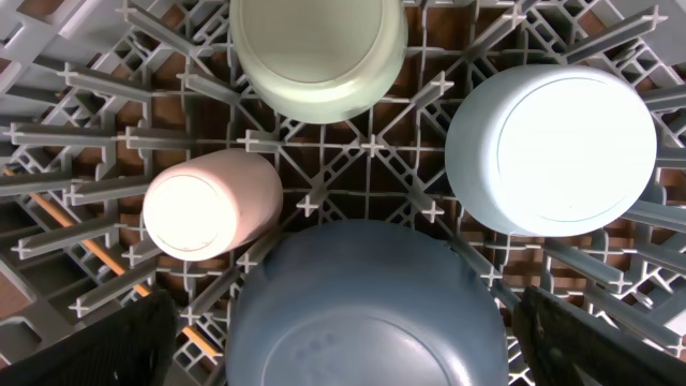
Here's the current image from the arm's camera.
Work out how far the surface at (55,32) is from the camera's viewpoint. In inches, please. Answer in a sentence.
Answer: The distance from the camera to the surface at (55,32) is 10in.
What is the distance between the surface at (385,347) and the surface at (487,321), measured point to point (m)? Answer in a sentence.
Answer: The surface at (385,347) and the surface at (487,321) sit about 0.07m from each other.
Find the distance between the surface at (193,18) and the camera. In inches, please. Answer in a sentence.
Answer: Relative to the camera, the surface at (193,18) sits at a depth of 11in.
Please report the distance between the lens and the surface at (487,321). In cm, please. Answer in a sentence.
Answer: The distance between the lens and the surface at (487,321) is 21cm.
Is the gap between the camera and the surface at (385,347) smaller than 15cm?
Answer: no
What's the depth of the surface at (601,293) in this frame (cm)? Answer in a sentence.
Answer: The camera is separated from the surface at (601,293) by 27cm.
